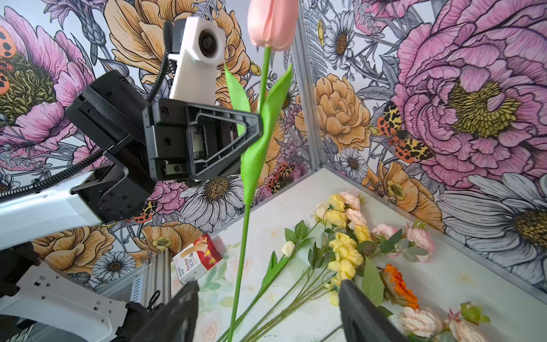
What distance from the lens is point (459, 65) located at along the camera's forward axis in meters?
0.328

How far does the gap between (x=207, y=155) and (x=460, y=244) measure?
23.63 inches

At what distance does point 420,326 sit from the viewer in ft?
1.109

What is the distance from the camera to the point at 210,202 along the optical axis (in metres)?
0.724

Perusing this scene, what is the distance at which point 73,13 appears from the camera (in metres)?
0.410

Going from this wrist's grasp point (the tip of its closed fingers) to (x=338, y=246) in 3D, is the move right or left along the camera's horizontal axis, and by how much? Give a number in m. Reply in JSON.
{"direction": "right", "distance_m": 0.170}

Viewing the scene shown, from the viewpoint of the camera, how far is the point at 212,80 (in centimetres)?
20.4

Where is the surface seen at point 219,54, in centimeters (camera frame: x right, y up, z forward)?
(-5.1, 12.0, 19.7)

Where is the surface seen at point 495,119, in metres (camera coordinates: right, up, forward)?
(0.380, 0.093, 0.319)

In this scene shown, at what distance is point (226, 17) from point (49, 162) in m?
0.578

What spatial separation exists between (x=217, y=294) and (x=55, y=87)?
616mm

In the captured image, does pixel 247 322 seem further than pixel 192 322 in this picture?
Yes

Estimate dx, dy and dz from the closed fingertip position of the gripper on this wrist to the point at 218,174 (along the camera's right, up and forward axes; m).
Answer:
(-0.050, 0.054, 0.094)

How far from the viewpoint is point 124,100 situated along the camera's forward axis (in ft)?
0.669

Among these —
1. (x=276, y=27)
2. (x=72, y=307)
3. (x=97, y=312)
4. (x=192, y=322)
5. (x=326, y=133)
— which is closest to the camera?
(x=192, y=322)

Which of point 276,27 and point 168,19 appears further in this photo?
point 168,19

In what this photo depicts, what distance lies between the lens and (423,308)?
38.7 centimetres

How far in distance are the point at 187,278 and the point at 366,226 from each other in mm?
538

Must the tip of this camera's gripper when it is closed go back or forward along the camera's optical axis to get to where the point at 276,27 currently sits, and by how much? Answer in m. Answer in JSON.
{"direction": "forward", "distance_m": 0.031}

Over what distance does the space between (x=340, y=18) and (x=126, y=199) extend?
582 millimetres

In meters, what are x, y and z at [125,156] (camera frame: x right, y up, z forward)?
(-0.160, 0.023, 0.214)

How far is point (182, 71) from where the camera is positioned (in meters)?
0.183

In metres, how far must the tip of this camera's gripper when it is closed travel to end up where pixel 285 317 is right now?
0.435

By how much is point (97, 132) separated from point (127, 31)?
16.00 inches

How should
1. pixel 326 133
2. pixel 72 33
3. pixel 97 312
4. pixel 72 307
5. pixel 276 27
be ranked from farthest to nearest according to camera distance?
pixel 326 133, pixel 72 33, pixel 97 312, pixel 72 307, pixel 276 27

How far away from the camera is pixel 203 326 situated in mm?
489

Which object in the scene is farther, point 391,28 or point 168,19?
point 168,19
